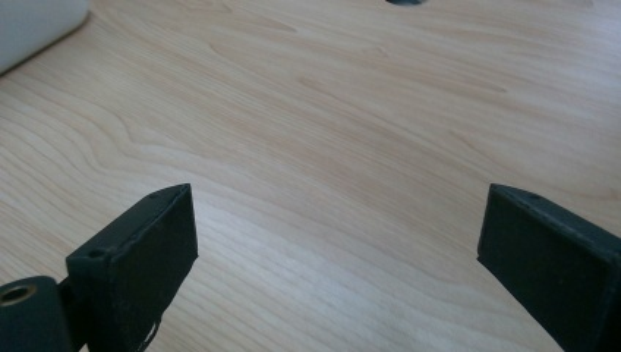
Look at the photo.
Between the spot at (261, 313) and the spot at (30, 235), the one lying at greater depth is the spot at (30, 235).
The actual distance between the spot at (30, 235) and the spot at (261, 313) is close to 15 cm.
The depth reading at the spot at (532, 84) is 24 cm.
